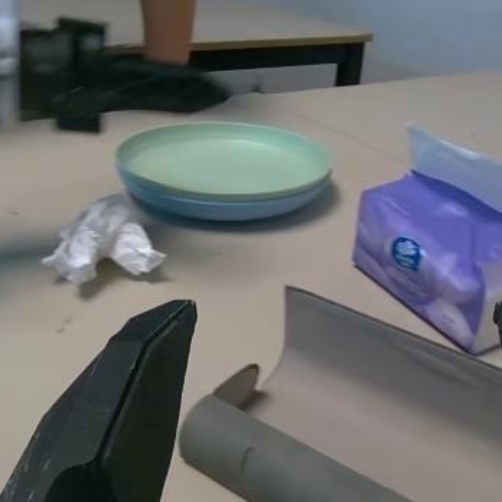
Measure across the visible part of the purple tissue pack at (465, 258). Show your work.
Real size ~ 8.4 cm
Edge pixels: (442, 333), (482, 203)
Size in pixels = sqrt((482 - 442)**2 + (333 - 203)**2) = 136 px
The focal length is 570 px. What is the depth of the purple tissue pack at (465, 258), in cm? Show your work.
Depth = focal length * real size / size in pixels = 570 * 8.4 / 136 = 35.2 cm
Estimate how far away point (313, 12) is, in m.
2.037
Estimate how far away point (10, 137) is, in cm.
58.4
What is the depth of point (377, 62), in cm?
191.4
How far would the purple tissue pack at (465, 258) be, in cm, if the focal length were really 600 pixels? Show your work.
Depth = focal length * real size / size in pixels = 600 * 8.4 / 136 = 37.1 cm
